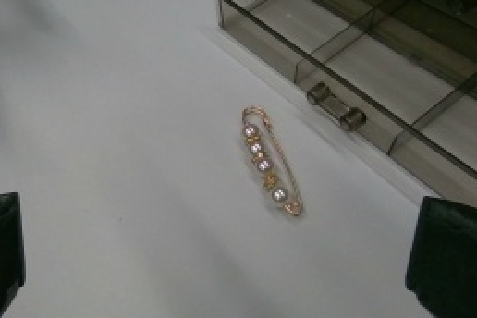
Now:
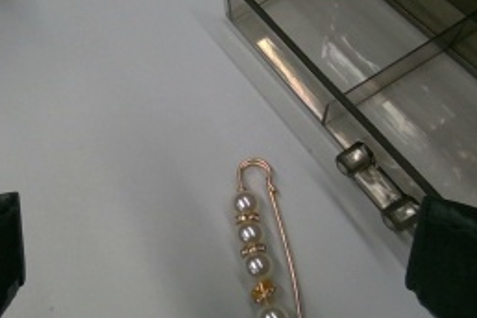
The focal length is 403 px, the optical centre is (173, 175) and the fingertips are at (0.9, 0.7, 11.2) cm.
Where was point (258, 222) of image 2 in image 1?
[261, 141]
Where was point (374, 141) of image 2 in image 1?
[331, 79]
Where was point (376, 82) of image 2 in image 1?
[325, 52]
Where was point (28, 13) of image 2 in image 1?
[70, 36]
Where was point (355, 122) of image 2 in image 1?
[318, 74]
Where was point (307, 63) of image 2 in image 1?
[281, 39]
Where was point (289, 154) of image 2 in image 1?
[275, 104]
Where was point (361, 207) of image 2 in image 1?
[327, 128]
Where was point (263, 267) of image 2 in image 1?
[269, 166]
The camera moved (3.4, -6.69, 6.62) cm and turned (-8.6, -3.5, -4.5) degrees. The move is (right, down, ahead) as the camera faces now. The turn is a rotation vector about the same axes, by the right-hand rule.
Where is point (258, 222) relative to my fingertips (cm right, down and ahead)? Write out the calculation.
In image 1: (261, 141)
Lens distortion: small
Without the rotation = (261, 141) rotated by (8.6, 3.5, 4.5) degrees = (295, 86)
Disparity in y = 86 - 222 = -136 px
Pixels from centre = 86 - 175 = -89 px
Depth = (focal length * move down - pixels from centre * move ahead) / disparity = (403 * (-6.69) - (-89) * 6.62) / (-136) = (-2696.07 - (-589.18)) / (-136) = -2106.89 / (-136) = 15.5 cm
Right of the camera = (x - centre x) * depth / focal length = (258 - 173) * 15.5 / 403 = 3.3 cm
Down from the camera = (y - centre y) * depth / focal length = (222 - 175) * 15.5 / 403 = 1.8 cm
Offset = (right, down, depth) - fingertips = (3.3, 1.8, 15.5) - (0.9, 0.7, 11.2) = (2.4, 1.1, 4.3) cm
If I closed now, would that point be between the fingertips? no
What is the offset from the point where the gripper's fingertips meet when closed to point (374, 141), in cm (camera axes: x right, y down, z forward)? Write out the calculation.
In image 1: (331, 79)
Lens distortion: small
Without the rotation = (331, 79) rotated by (8.6, 3.5, 4.5) degrees = (379, 24)
Disparity in y = 24 - 141 = -117 px
Pixels from centre = 24 - 175 = -151 px
Depth = (focal length * move down - pixels from centre * move ahead) / disparity = (403 * (-6.69) - (-151) * 6.62) / (-117) = (-2696.07 - (-999.62)) / (-117) = -1696.45 / (-117) = 14.5 cm
Right of the camera = (x - centre x) * depth / focal length = (374 - 173) * 14.5 / 403 = 7.2 cm
Down from the camera = (y - centre y) * depth / focal length = (141 - 175) * 14.5 / 403 = -1.2 cm
Offset = (right, down, depth) - fingertips = (7.2, -1.2, 14.5) - (0.9, 0.7, 11.2) = (6.3, -1.9, 3.3) cm
If I closed now, would that point be between the fingertips? no
